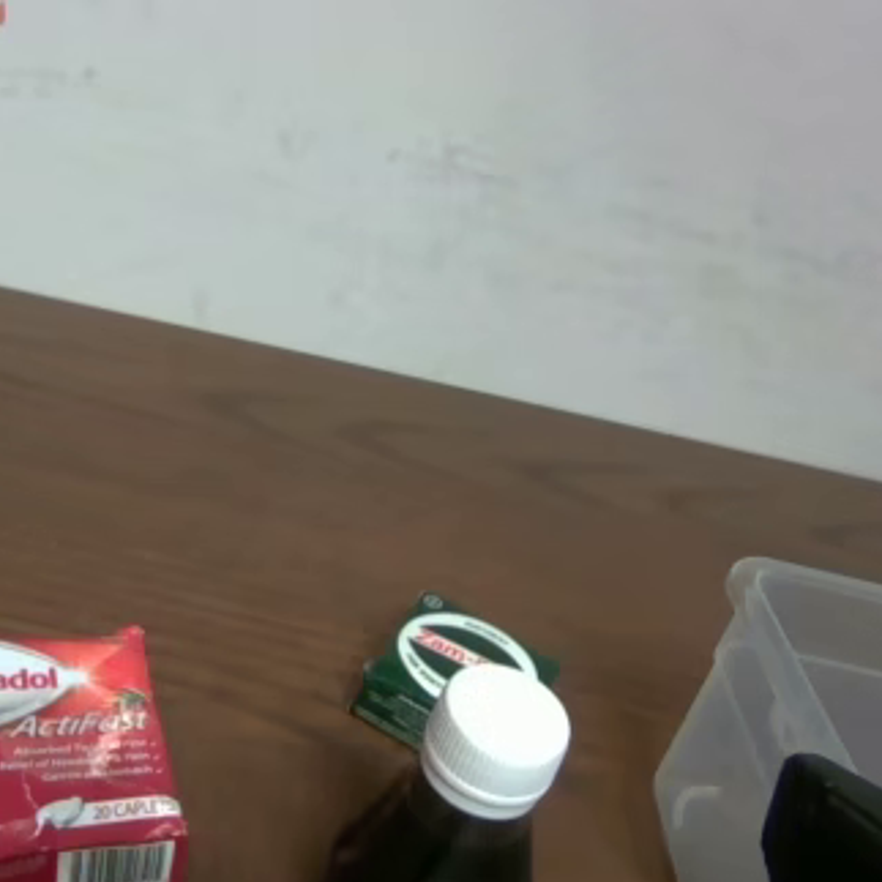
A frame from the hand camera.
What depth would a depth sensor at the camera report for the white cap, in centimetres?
19.5 centimeters
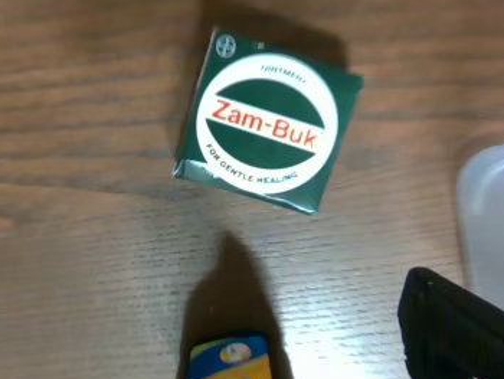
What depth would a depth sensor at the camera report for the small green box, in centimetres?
18.8 centimeters
